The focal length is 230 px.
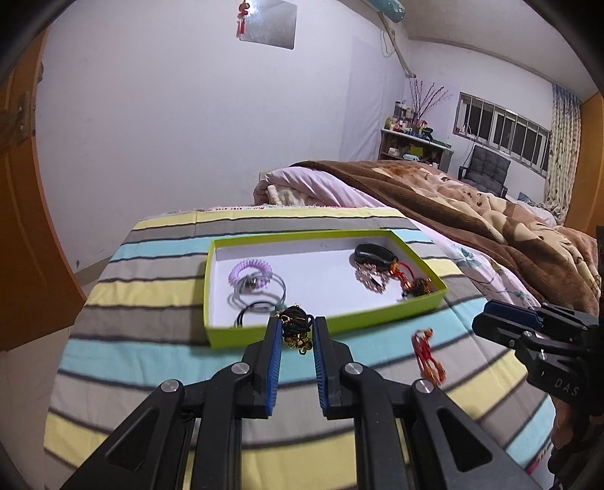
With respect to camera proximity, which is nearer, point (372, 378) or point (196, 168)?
point (372, 378)

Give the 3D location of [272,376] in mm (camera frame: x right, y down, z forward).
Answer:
(-10, 42, 79)

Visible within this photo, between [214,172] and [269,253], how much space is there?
1117mm

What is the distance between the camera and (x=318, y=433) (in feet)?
0.482

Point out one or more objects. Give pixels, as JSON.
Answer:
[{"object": "cord necklace", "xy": [296, 326]}]

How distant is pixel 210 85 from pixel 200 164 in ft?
1.509

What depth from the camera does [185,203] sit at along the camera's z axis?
118.5 centimetres

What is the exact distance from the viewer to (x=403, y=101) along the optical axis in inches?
80.55

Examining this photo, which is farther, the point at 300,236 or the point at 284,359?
the point at 300,236

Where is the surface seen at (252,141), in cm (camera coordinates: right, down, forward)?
(-28.8, -74.5, 126.4)

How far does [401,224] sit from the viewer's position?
45.4 centimetres

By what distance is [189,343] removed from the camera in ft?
0.662

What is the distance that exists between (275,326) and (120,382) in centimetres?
18.1

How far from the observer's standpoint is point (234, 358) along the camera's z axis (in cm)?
19.7

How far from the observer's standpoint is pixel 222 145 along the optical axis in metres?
1.149

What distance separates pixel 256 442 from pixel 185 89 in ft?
4.374

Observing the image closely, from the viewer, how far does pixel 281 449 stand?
13.4cm
